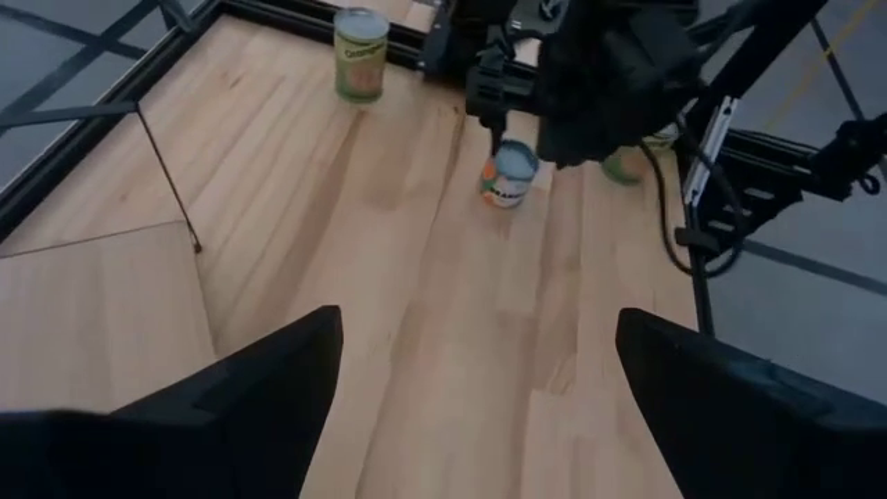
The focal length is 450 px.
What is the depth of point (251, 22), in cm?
67.1
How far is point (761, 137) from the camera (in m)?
0.739
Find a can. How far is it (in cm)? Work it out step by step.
Position in the image: (362, 25)
Endpoints: (336, 54), (384, 54)
Span in pixels = 384 - 336 = 48 px
Physical span ≈ 6.2 cm
Distance from the camera = focal length · physical span / span in pixels = 450 · 6.2 / 48 = 58.1 cm
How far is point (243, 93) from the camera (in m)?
0.590
